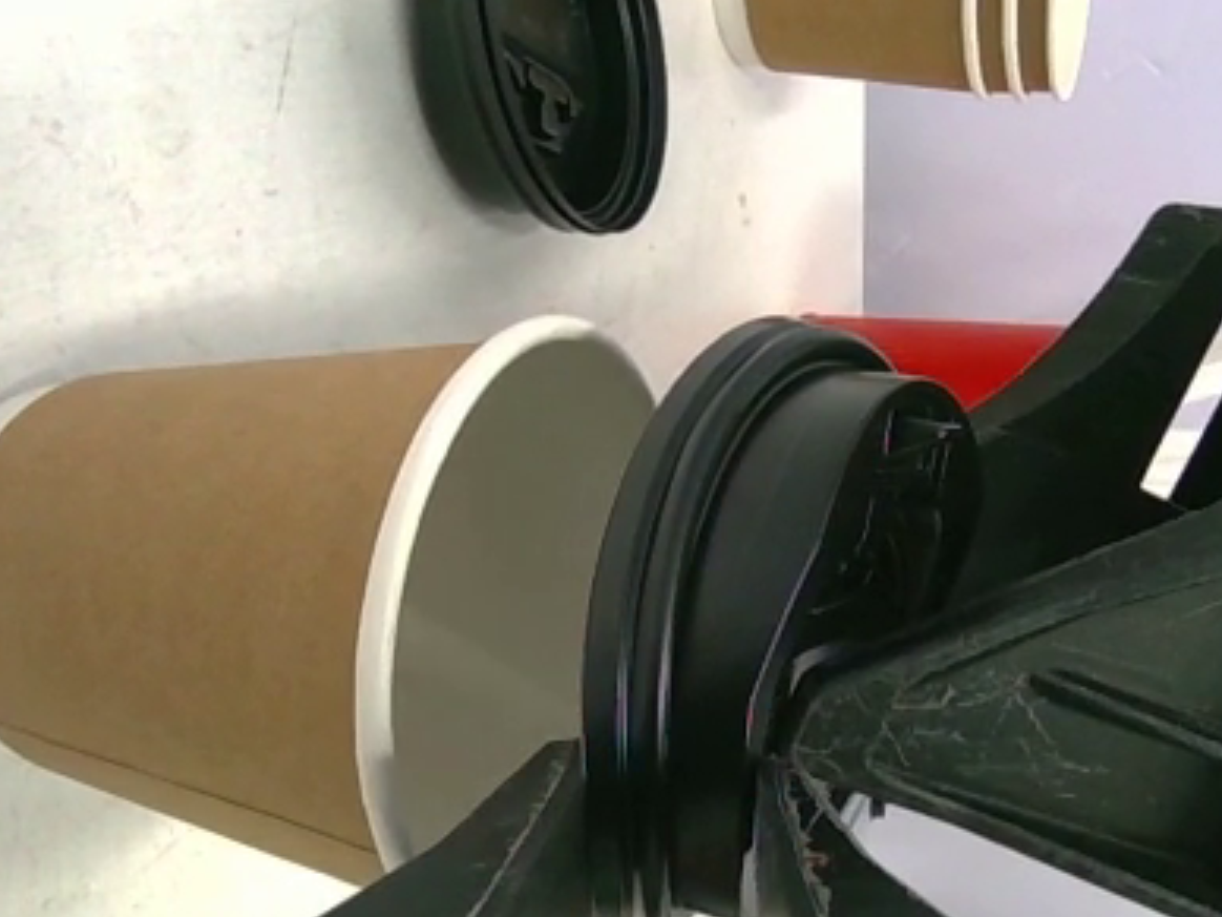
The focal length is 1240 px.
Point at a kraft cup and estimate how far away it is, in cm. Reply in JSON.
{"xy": [269, 603], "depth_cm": 14.2}
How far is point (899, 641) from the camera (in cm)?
16.3
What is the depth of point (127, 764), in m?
0.17
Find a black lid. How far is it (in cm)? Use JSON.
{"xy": [543, 51], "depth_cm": 30.5}
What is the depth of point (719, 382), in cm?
14.7
